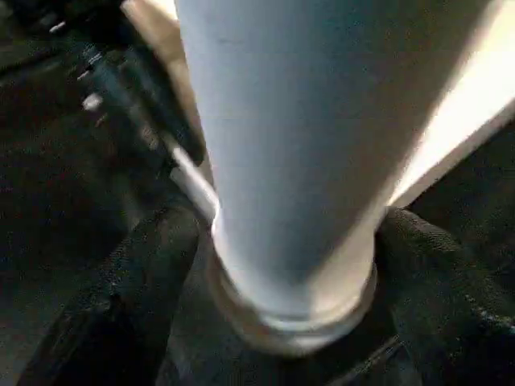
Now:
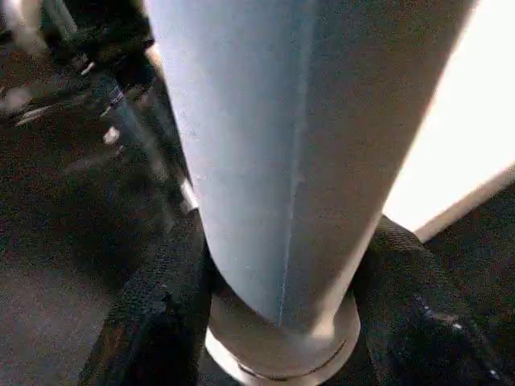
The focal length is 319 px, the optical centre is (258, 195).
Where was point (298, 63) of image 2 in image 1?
moved
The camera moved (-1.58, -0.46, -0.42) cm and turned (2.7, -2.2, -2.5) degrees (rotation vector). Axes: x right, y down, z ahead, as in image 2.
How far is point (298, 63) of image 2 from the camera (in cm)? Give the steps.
Match in image 1: it moved, so can't triangulate
Estimated depth ≈ 4.1 cm
